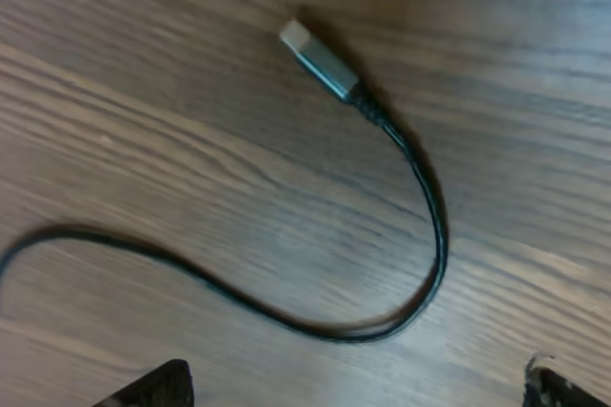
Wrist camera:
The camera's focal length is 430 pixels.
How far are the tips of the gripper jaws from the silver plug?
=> The gap is 0.102 meters.
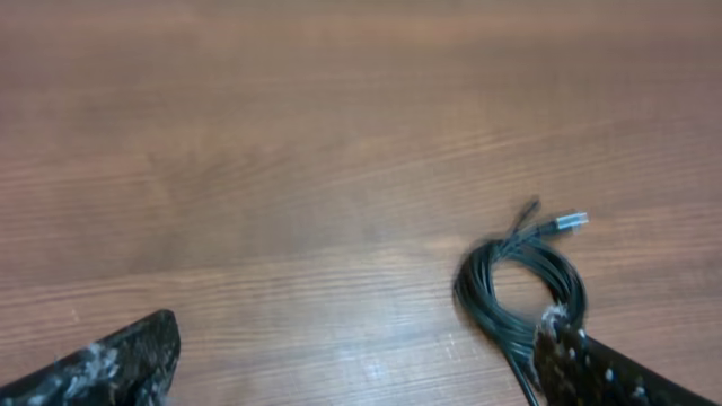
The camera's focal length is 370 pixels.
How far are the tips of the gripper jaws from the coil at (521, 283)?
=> The gap is 0.255 meters.
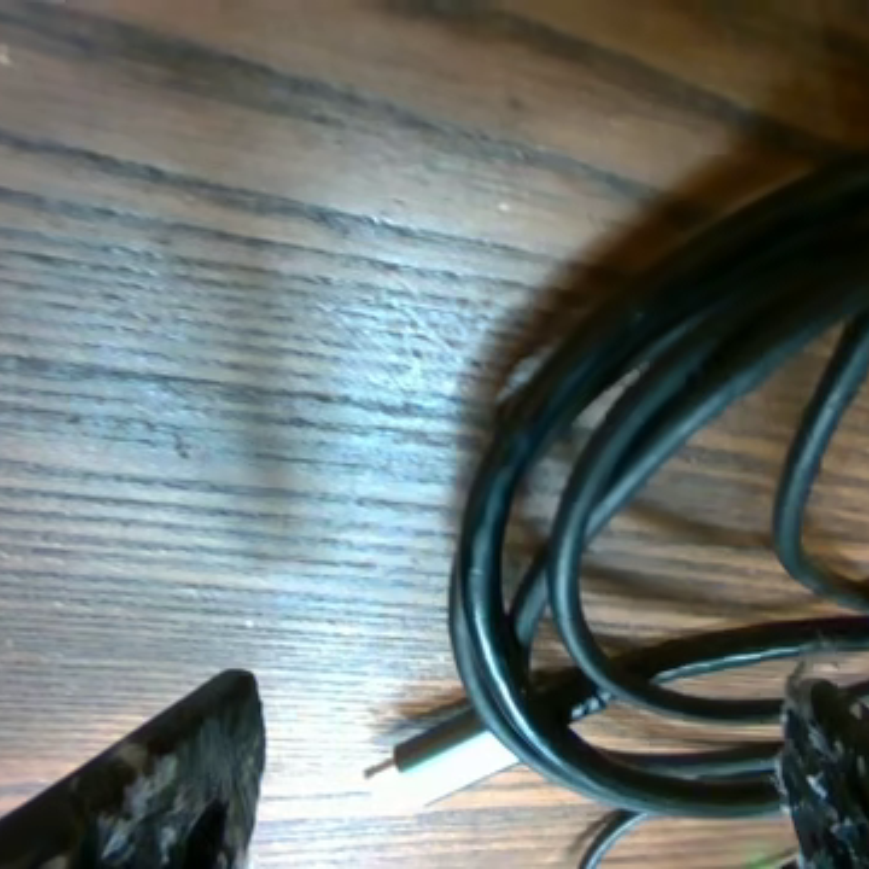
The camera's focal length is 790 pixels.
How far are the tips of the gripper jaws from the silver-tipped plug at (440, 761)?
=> The gap is 0.050 meters.
